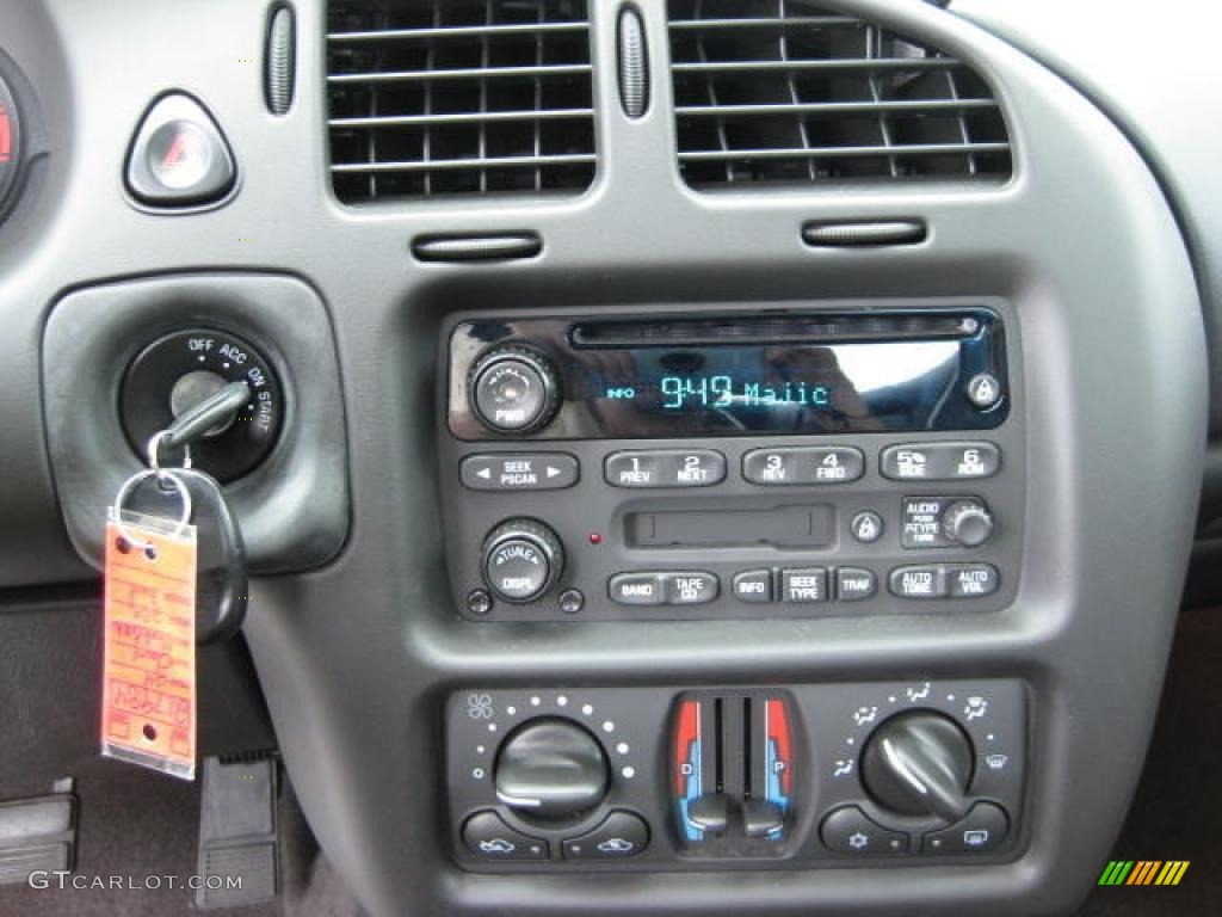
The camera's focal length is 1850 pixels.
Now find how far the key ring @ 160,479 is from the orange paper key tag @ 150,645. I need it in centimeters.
Around 4.8 cm
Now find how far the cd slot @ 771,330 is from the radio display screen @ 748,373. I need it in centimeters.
Around 1.5 cm
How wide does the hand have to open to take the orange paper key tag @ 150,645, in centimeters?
Around 2.6 cm
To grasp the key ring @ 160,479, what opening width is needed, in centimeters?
Around 2.2 cm
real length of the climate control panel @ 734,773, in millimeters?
Around 183 mm
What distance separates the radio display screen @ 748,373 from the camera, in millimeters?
Around 562 mm
